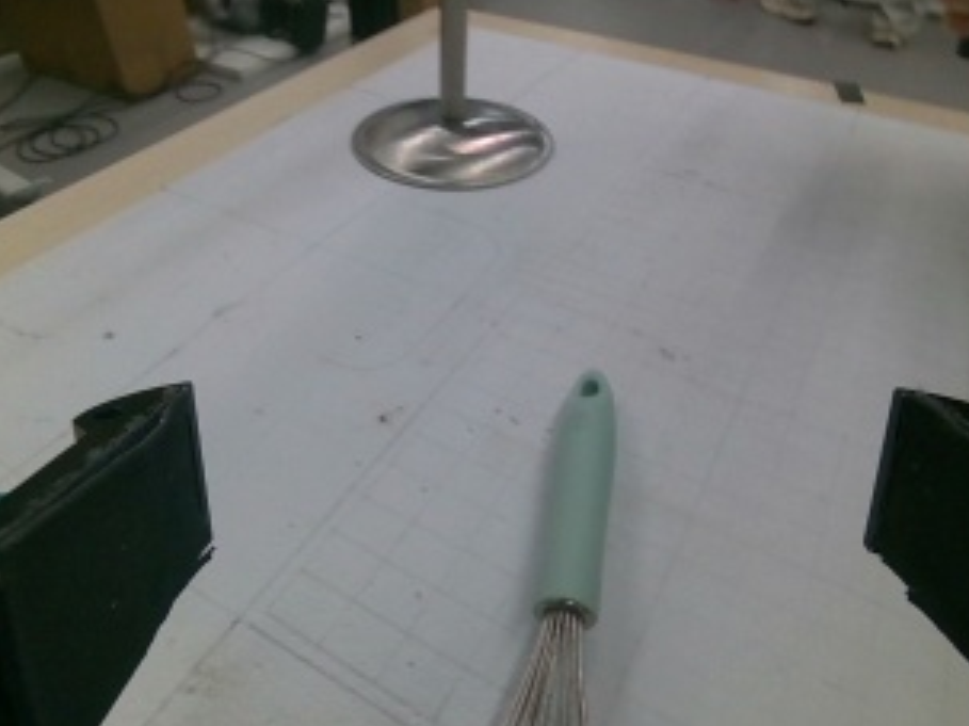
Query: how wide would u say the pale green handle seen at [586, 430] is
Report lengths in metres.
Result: approx. 0.025 metres
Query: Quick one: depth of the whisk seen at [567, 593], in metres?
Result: approx. 0.229 metres
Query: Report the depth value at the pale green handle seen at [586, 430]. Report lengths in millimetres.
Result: approx. 294 millimetres
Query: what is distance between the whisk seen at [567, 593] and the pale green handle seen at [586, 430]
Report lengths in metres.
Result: approx. 0.083 metres
